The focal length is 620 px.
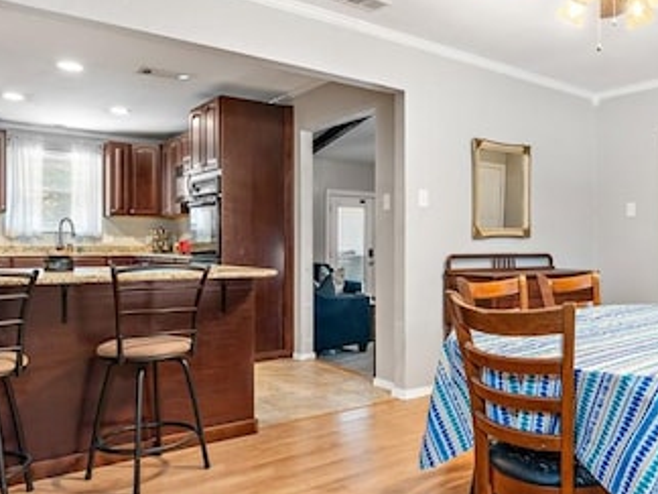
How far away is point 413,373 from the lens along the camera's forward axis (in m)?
4.07

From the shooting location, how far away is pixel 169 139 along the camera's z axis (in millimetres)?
7830

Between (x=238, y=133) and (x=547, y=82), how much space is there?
2.62 m

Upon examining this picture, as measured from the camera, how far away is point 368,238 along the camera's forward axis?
869 cm

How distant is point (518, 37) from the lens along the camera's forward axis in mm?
3827

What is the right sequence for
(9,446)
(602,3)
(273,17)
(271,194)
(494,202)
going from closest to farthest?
(602,3) < (9,446) < (273,17) < (494,202) < (271,194)

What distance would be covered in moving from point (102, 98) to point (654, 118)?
15.7 ft

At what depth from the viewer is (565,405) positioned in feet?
4.69

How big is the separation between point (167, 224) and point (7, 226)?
1626 mm

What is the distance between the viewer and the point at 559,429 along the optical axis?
1.48 metres

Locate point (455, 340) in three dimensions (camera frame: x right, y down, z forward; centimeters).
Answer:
(40, 29, 189)

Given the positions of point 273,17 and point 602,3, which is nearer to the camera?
point 602,3

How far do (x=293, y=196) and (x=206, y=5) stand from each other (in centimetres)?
251

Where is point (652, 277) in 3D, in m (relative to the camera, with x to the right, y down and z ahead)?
(2.64, 0.25, 4.65)

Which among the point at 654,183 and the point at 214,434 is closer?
the point at 214,434

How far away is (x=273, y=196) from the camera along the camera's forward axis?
5.60 meters

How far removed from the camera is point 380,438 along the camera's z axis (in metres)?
3.27

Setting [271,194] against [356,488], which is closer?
[356,488]

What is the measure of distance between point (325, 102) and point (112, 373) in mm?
2838

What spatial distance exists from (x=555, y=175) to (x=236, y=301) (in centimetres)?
286

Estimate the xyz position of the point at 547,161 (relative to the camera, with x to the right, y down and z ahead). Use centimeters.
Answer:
(178, -70, 480)

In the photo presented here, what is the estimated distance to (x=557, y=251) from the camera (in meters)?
4.86

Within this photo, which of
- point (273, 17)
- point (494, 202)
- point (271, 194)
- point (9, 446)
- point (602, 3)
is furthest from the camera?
point (271, 194)
